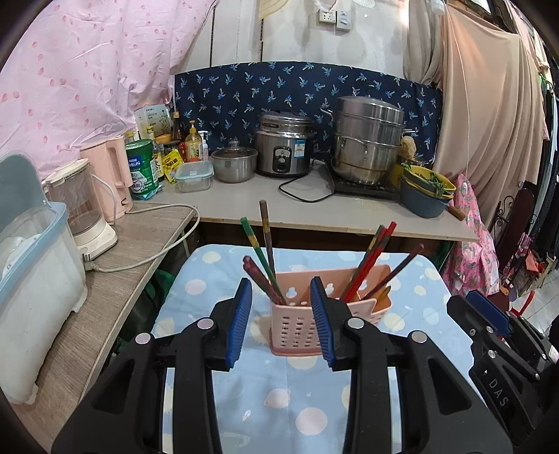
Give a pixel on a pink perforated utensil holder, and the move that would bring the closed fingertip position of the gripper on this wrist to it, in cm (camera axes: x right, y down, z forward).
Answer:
(296,326), offset (2.2, 10.1, 13.7)

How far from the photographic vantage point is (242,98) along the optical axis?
0.936 metres

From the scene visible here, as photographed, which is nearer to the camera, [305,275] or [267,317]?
[305,275]

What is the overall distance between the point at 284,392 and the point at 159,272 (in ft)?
1.960

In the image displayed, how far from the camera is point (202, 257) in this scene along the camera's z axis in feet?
1.713

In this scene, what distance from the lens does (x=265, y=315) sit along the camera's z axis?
0.387m

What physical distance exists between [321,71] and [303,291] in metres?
0.995

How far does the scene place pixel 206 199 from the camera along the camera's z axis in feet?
2.317

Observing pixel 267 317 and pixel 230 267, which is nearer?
pixel 267 317

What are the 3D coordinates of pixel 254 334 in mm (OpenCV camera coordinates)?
(-46, 195, 353)

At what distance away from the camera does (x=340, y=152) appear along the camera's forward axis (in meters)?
0.754

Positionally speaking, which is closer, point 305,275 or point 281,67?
point 305,275

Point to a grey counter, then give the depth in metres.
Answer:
(314, 206), 0.692 metres

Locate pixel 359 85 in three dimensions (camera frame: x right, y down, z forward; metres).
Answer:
(0.391, -0.696, 0.838)

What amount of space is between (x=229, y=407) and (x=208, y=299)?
0.228 metres

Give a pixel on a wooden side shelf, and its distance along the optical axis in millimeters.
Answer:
[121, 261], 386 millimeters

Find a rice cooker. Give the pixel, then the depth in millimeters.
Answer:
(282, 146), 787 millimeters

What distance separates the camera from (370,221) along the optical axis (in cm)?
64.2

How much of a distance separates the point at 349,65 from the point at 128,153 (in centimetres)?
112.9

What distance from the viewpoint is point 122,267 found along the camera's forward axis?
0.366m

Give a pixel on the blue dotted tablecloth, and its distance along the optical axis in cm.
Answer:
[280,401], 24.6 cm

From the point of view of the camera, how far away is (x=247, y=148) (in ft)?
2.696

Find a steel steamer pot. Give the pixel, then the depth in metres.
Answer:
(367,139), 0.664 metres
